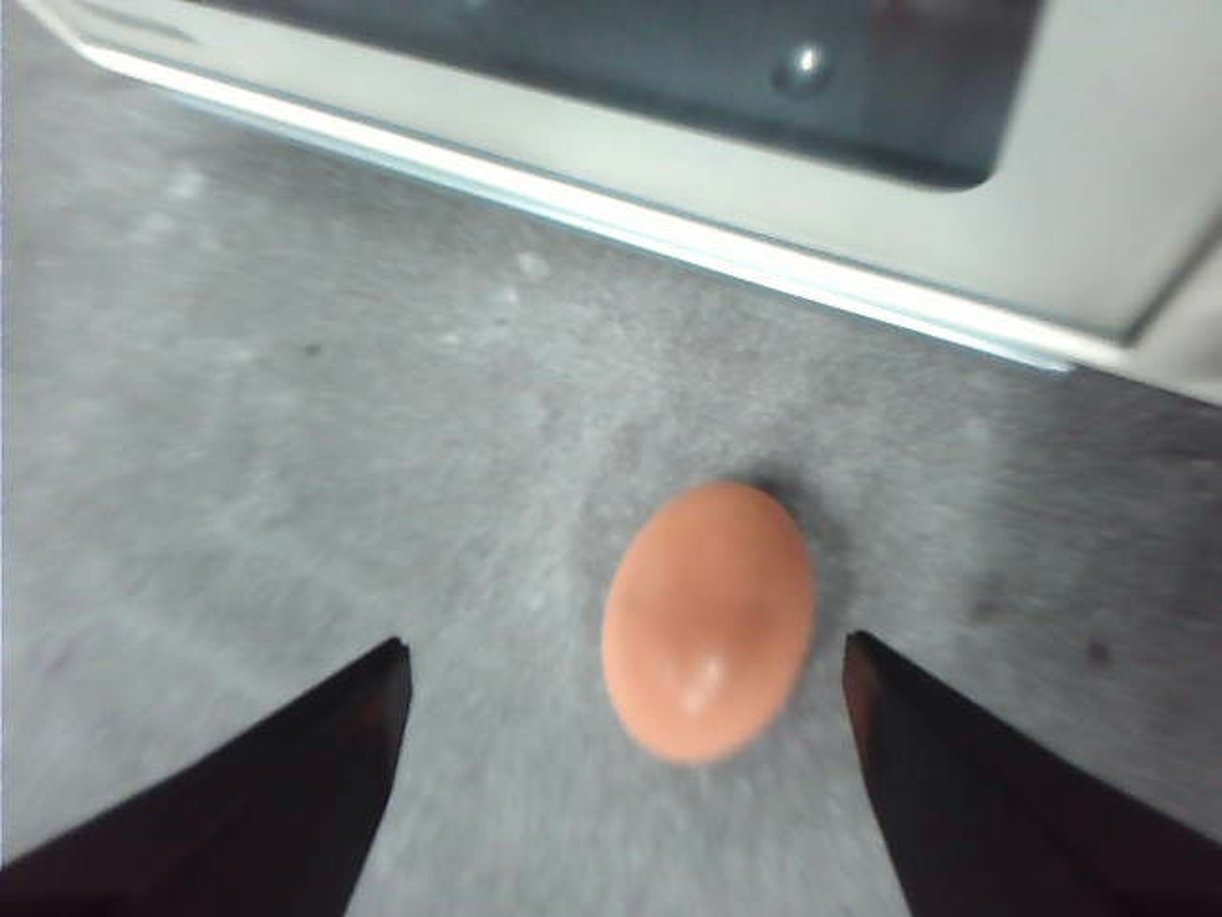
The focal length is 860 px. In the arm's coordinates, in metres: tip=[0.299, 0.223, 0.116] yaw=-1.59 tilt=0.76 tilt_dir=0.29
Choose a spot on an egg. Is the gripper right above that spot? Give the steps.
Egg: pixel (707, 619)
Going straight down, the gripper lands at: (699, 691)
Error right in the image ≈ 0.003 m
Error up in the image ≈ 0.013 m
Image right, in the arm's axes = (cos(yaw), sin(yaw)) = (cos(-1.59), sin(-1.59)) = (-0.019, -1.000)
Image up, in the arm's axes = (-sin(yaw), cos(yaw)) = (1.000, -0.019)
Move = error right * image right + error up * image up = 0.003 * (-0.019, -1.000) + 0.013 * (1.000, -0.019) = (0.013, -0.003) m
Goal = tip + move = (0.299, 0.223) + (0.013, -0.003) = (0.312, 0.220) m
Length of the move = sqrt(0.013^2 + (-0.003)^2) = 0.013 m
Lined up (within 0.02 m)? 0.013 < 0.02, so yes
